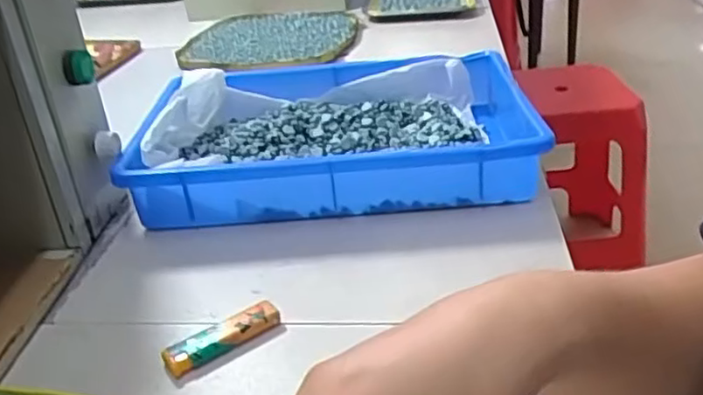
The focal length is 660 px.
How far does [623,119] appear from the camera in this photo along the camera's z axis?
1.483 m

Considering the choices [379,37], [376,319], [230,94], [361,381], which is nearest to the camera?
[361,381]

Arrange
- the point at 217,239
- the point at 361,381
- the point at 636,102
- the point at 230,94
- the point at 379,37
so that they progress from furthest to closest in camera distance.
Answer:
the point at 636,102
the point at 379,37
the point at 230,94
the point at 217,239
the point at 361,381

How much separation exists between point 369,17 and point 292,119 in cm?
49.4

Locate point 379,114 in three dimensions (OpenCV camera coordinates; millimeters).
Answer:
(30, -89, 708)

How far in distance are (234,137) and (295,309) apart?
10.13 inches

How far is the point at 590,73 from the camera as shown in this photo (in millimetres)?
1658

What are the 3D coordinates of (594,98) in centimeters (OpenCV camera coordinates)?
(54.6, -22.3, 148.5)

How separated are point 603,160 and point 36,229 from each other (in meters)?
1.595

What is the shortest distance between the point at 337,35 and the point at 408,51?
127mm

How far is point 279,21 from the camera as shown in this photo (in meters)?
1.143

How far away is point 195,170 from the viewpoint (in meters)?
0.542

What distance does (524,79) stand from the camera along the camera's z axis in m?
1.620

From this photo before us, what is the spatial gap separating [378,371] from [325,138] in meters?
0.462

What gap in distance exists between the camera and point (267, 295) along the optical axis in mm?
482

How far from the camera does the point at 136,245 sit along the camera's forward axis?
56.4 cm

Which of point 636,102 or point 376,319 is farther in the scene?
point 636,102

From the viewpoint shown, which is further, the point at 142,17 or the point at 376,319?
the point at 142,17

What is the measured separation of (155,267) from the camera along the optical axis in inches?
20.85

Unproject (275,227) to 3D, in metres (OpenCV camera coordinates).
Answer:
(-0.065, 0.026, 0.571)

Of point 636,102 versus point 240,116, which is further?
point 636,102

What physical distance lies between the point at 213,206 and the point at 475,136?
0.259m

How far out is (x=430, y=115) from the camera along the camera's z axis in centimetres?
69.1
